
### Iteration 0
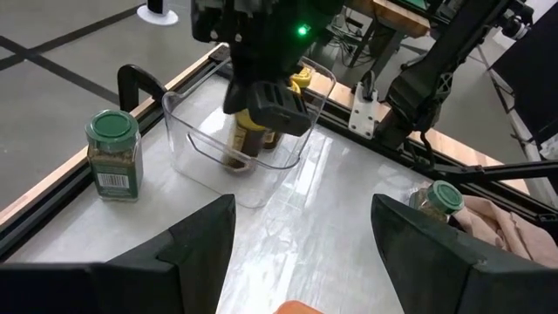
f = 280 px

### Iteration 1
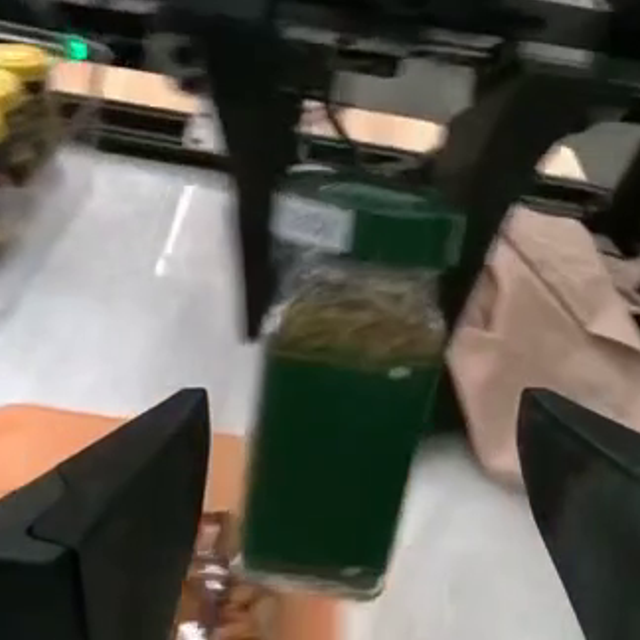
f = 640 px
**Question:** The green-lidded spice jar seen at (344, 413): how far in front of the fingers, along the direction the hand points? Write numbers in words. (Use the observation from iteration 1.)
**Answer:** Twenty-eight millimetres.

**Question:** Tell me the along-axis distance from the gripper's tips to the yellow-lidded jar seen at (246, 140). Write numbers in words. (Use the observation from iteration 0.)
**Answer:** Two hundred fifty millimetres.

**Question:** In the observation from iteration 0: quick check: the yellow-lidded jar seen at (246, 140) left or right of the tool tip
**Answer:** Left.

